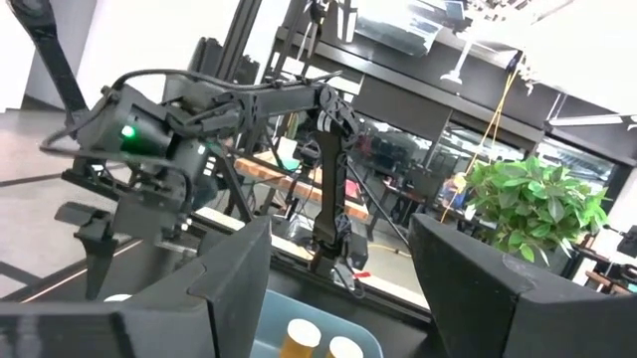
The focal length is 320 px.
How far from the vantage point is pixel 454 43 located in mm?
4129

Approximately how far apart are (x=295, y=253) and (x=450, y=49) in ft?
13.815

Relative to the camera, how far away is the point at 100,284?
1.139 feet

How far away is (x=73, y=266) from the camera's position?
48.0 centimetres

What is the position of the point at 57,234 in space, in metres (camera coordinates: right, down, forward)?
(-1.557, 0.354, 1.912)

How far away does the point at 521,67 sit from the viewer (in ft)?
12.424

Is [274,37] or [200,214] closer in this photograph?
[200,214]

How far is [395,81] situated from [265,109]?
414.8 centimetres

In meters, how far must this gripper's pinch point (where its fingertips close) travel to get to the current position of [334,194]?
0.547

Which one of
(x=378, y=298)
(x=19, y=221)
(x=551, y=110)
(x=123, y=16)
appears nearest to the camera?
(x=378, y=298)

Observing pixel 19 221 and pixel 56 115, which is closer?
pixel 19 221

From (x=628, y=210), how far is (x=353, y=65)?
391.7cm

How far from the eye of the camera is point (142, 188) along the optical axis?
1.118ft

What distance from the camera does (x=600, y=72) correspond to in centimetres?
333.6

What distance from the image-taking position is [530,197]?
53.3 centimetres

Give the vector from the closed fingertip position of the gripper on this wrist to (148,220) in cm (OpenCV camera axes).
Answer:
(-18.2, 2.7, 21.8)

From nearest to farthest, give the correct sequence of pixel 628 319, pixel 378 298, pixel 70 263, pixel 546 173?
pixel 628 319
pixel 546 173
pixel 378 298
pixel 70 263

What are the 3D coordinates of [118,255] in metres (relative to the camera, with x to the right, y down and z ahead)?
(-0.341, 0.138, 0.551)

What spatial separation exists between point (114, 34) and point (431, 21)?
3.442 m

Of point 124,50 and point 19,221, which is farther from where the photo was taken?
point 124,50

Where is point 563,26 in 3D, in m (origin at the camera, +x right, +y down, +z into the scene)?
(2.238, -1.350, 2.890)

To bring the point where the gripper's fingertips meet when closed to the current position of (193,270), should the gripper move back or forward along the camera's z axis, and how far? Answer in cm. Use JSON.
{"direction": "back", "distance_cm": 4.1}

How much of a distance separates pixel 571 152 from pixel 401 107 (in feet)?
7.642

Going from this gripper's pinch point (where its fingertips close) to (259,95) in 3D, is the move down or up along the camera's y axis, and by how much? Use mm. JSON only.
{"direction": "up", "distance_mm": 122}

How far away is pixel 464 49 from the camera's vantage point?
4021 mm

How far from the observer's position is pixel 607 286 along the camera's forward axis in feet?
9.282

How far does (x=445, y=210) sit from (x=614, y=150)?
2485 mm
